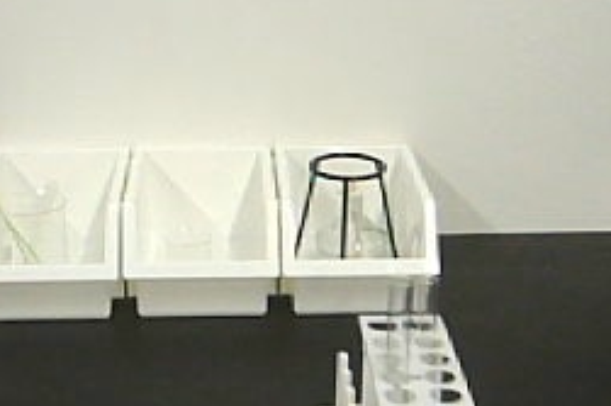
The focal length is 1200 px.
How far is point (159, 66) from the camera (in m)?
1.300
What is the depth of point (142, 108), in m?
1.321
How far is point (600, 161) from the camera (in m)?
1.358
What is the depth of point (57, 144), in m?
1.327
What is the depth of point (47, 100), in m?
1.312
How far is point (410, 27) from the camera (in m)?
1.296
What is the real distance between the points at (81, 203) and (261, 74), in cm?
24.8
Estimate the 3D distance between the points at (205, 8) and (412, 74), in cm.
23.5
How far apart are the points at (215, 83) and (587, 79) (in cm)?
41.2
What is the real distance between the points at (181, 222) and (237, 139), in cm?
11.3
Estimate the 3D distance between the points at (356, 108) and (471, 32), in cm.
14.7
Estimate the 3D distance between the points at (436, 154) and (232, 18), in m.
0.274
